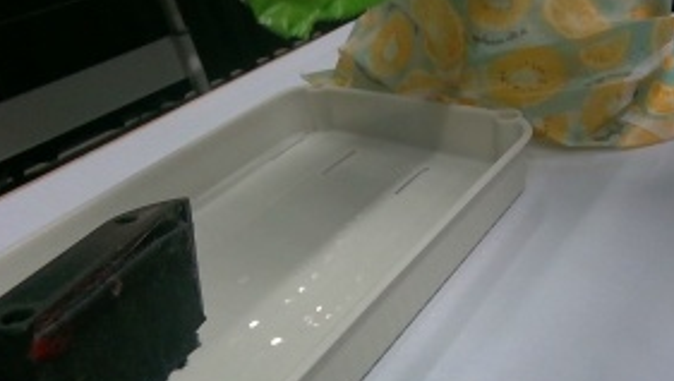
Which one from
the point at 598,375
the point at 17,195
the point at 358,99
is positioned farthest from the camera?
the point at 17,195

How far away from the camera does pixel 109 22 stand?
5.969 feet

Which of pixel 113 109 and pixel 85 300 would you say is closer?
pixel 85 300

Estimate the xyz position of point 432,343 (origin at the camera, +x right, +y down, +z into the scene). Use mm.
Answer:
(42, 68, 224)

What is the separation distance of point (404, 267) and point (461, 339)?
1.67 inches

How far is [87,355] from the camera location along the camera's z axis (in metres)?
0.069

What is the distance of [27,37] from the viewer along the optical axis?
1.708 meters

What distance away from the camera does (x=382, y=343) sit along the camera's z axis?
0.725 ft

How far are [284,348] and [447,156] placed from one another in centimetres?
17.0

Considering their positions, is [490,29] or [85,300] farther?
[490,29]

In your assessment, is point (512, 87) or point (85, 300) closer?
point (85, 300)

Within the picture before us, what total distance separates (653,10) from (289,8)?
265mm

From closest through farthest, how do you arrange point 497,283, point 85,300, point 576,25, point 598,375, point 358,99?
1. point 85,300
2. point 598,375
3. point 497,283
4. point 576,25
5. point 358,99

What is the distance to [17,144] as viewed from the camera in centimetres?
174.7

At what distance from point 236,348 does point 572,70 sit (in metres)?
0.250

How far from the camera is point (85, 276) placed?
0.072 m

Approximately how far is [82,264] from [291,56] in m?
0.559

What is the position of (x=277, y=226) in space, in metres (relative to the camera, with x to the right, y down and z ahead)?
(-0.035, 0.022, 0.325)

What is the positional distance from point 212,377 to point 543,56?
0.836ft

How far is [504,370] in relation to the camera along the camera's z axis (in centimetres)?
20.4

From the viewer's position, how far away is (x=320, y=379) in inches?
7.65

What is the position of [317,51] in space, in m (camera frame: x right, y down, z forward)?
(-0.020, -0.157, 0.600)

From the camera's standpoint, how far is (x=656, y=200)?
10.46 inches
